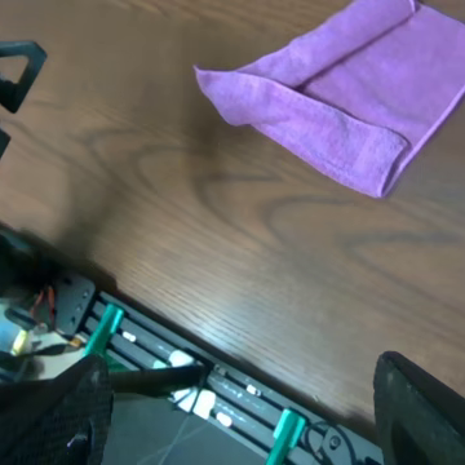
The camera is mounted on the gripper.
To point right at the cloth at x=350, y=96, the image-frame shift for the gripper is up.
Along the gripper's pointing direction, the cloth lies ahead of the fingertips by 42.2 centimeters.
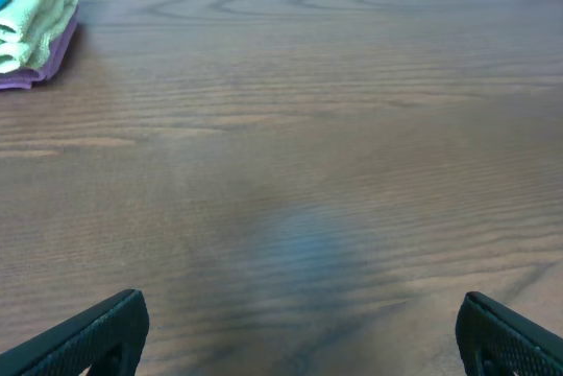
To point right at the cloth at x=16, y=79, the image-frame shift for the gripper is up.
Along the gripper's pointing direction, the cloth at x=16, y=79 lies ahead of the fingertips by 25.2 centimeters.
